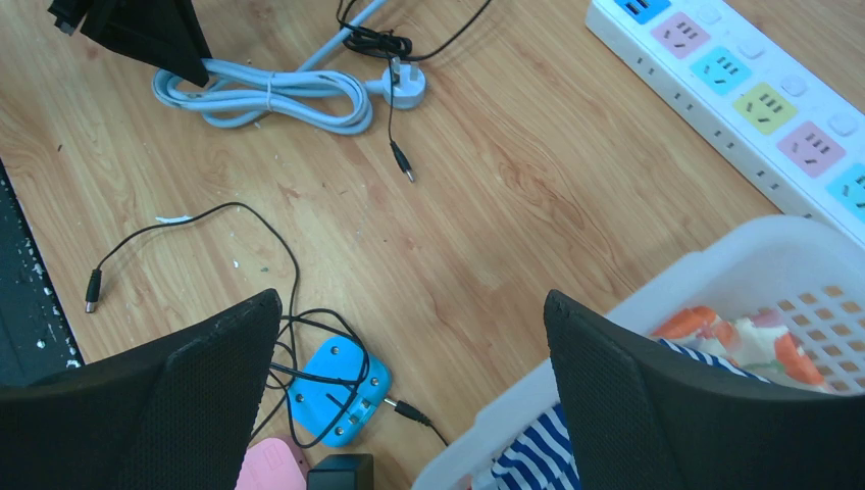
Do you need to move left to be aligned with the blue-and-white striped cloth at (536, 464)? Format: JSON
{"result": false}
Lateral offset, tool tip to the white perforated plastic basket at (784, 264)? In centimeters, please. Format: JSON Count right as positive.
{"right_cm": 19.5}
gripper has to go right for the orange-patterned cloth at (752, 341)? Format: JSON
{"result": true}
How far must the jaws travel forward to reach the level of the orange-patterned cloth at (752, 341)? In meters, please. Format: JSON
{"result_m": 0.037}
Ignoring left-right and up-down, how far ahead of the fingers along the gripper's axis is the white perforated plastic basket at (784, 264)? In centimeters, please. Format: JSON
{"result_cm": 6.0}
